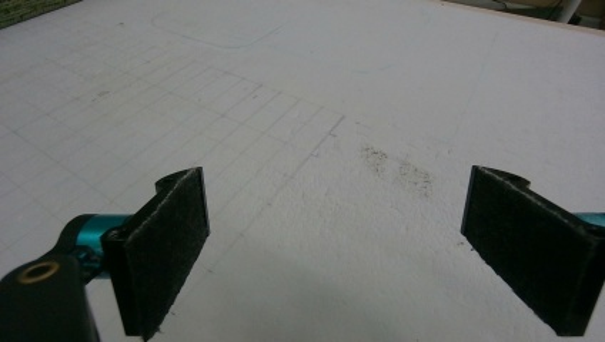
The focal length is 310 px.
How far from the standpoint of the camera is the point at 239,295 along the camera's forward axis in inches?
5.61

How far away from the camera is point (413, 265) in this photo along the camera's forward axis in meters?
0.151

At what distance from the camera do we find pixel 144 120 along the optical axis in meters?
0.230

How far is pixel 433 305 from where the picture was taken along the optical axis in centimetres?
13.9

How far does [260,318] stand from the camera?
0.135 meters

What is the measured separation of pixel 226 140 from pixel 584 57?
0.334 metres

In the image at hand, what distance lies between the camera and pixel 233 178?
190 millimetres

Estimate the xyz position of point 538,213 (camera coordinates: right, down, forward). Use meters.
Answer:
(0.053, 0.010, 0.070)

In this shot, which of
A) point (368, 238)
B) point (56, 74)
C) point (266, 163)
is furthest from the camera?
point (56, 74)

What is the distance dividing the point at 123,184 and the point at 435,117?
8.54 inches

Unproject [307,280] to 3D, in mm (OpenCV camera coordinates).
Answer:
(2, 52, 147)

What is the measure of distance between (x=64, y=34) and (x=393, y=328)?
41.7cm

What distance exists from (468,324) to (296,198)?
0.334 ft

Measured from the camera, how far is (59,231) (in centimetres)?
16.6

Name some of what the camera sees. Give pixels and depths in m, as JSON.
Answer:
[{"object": "bare white mat", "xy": [400, 86], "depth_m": 0.257}]

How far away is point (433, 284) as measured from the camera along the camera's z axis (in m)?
0.145

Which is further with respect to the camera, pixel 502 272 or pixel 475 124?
pixel 475 124

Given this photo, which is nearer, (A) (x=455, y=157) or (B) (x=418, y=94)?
(A) (x=455, y=157)
